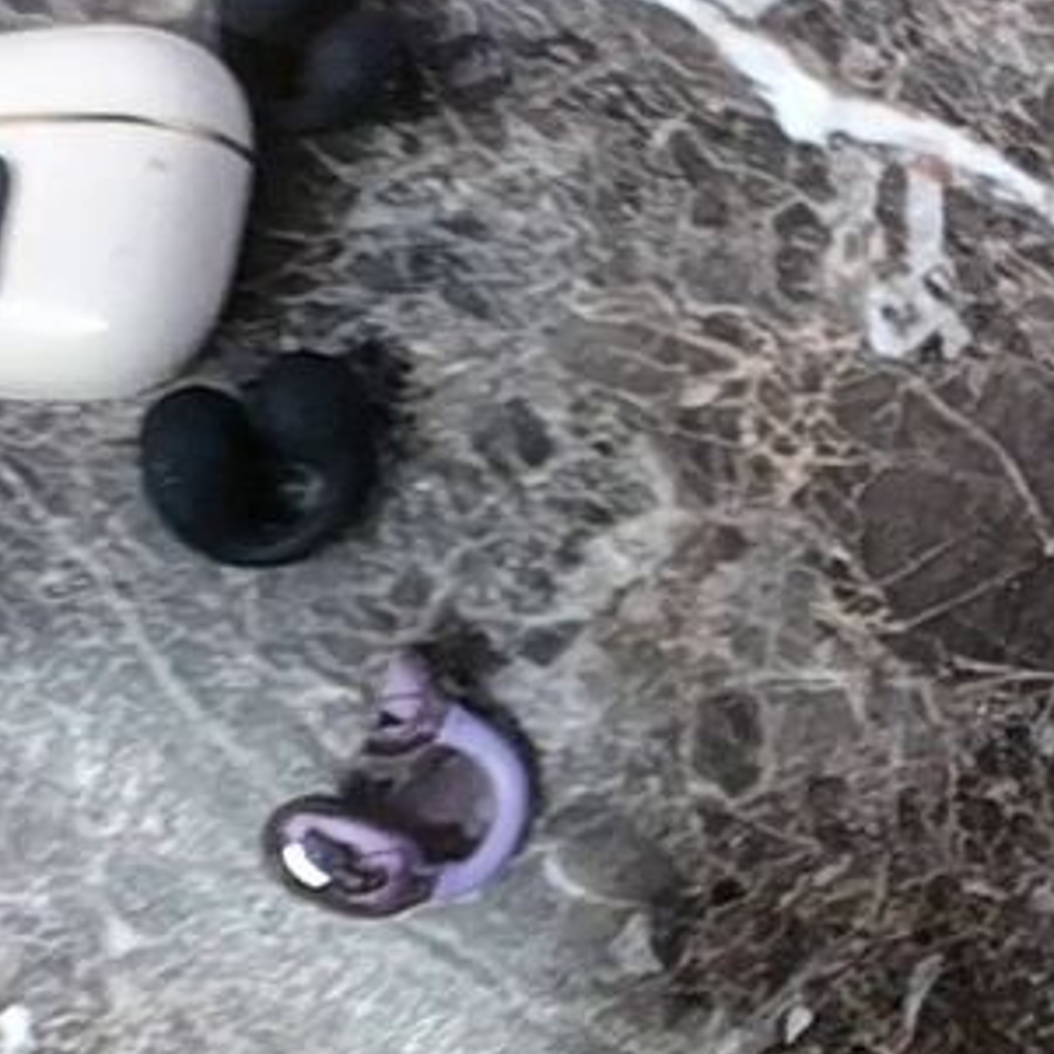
### To tow the dark earbud @ x=257, y=477 farther from the lid, which way should the robot drag it, right or left?
right

### If the image were flipped top-to-bottom, would the dark earbud @ x=257, y=477 lie to the left or right of the lid?
right

### If y coordinates were measured upward from the bottom edge of the photo, which of the lid or the dark earbud @ x=257, y=477 would have the larger y?
the lid

